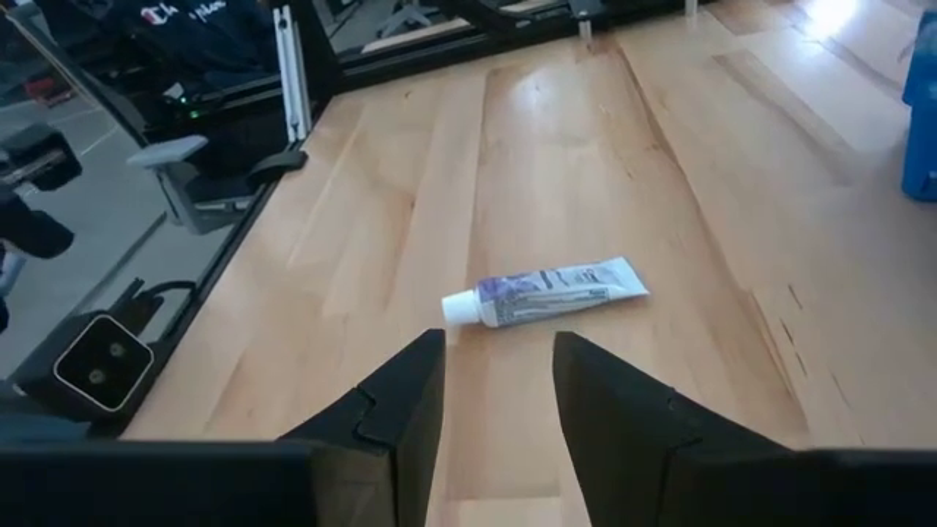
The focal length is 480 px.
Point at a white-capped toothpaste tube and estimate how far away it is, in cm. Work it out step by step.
Position in the image: (516, 299)
Edge pixels: (442, 310), (639, 279)
Size in the image = sqrt((639 - 442)^2 + (310 - 279)^2) = 199 px
Real size ≈ 10.1 cm
Distance = focal length * real size / size in the image = 480 * 10.1 / 199 = 24.4 cm
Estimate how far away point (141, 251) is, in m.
2.108
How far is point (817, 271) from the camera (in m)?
0.220
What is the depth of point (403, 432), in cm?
6.2
